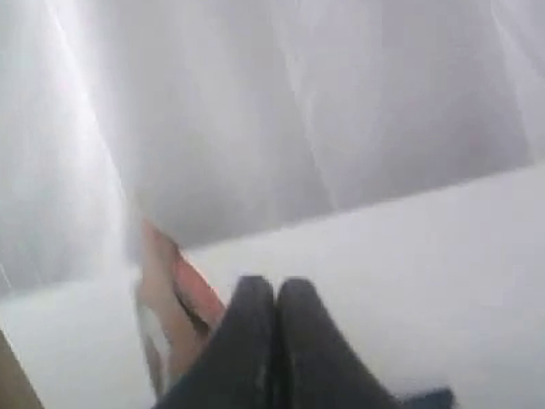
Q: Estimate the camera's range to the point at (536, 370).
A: 0.463 metres.
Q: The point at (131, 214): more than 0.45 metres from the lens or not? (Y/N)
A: Y.
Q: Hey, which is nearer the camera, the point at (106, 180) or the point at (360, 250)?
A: The point at (360, 250).
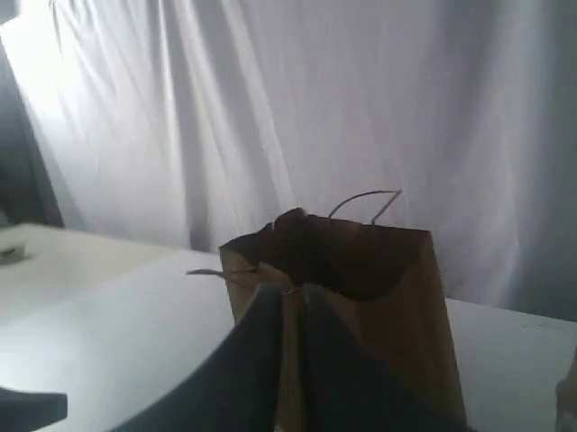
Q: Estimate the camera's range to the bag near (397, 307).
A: 0.356 metres.
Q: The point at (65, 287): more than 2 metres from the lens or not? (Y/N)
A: N.
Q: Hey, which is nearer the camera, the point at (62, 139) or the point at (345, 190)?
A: The point at (345, 190).
